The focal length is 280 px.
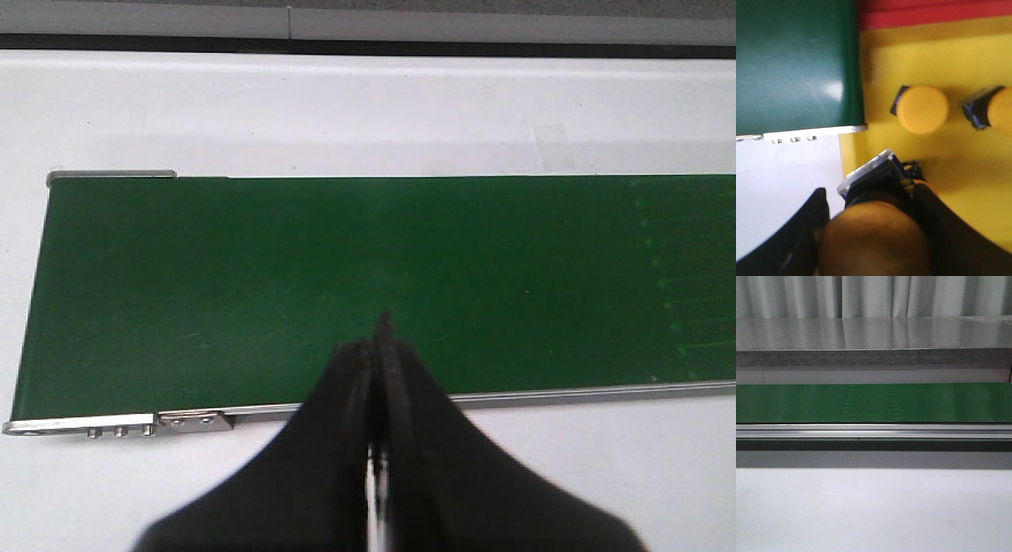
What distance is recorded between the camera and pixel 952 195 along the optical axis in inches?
11.69

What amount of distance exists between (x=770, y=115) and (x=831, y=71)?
2.32 inches

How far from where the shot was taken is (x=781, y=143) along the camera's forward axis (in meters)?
0.294

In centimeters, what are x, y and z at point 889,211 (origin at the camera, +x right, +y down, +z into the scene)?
(0.5, 2.3, 9.0)

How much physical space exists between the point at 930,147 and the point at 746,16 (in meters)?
0.200

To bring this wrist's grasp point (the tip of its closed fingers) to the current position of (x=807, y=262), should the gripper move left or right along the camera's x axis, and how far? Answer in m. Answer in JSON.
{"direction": "left", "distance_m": 0.019}

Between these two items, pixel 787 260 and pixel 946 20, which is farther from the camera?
pixel 946 20

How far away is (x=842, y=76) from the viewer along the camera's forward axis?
8.48 inches

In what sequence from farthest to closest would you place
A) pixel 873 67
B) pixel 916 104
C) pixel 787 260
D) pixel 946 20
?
pixel 873 67 → pixel 946 20 → pixel 916 104 → pixel 787 260

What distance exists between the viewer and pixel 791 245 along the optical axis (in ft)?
0.244

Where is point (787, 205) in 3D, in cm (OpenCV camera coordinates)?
(-9.2, 7.2, 30.2)

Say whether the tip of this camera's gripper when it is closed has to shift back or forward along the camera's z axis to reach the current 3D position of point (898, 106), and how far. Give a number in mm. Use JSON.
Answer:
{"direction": "forward", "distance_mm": 93}

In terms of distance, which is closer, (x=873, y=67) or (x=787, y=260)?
(x=787, y=260)

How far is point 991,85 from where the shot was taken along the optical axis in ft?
0.923

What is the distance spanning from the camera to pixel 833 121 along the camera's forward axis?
0.220 m

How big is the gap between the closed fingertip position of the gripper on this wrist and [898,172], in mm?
19

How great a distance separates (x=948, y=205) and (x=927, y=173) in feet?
0.134

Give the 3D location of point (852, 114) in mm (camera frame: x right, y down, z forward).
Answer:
(-17, -18, 219)

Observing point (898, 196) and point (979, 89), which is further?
point (979, 89)

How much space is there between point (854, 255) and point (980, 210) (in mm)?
249

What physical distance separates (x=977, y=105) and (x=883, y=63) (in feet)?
0.319

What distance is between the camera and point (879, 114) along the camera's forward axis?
286mm

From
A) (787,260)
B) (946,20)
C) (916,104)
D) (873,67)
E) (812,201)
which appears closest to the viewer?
(787,260)

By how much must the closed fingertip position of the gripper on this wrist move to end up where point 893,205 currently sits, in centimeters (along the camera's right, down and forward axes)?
(0.6, -0.6, -2.1)

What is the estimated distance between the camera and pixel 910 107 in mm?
209

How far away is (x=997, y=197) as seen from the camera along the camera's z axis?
0.975ft
